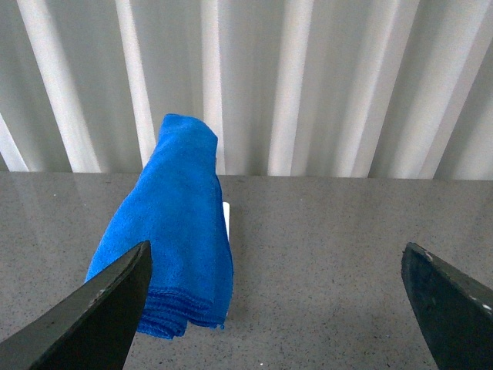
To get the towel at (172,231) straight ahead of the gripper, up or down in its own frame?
down

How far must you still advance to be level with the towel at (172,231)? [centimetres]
14.0

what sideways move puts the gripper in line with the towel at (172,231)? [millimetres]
73 left

